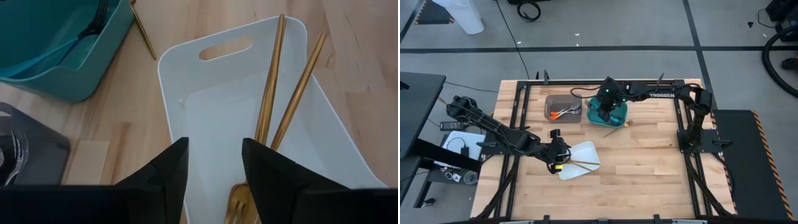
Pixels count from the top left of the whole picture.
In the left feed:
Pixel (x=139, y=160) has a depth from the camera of 0.234 metres.
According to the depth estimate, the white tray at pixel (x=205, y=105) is 0.248 metres from the camera.
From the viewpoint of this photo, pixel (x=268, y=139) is 0.223 metres away.
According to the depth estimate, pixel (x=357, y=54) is 0.254 metres from the camera.
